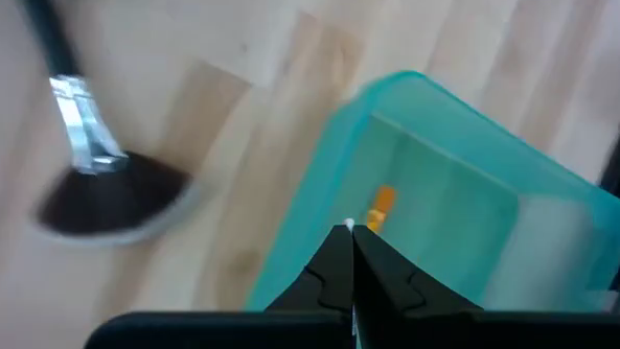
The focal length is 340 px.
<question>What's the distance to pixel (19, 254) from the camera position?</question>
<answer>0.170 m</answer>
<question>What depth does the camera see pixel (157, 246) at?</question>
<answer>0.187 m</answer>
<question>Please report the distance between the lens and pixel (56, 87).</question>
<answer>0.160 m</answer>
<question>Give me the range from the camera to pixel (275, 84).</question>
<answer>0.192 m</answer>
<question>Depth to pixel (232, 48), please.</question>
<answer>0.183 m</answer>
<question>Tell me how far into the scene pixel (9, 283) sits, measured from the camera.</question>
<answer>0.171 m</answer>
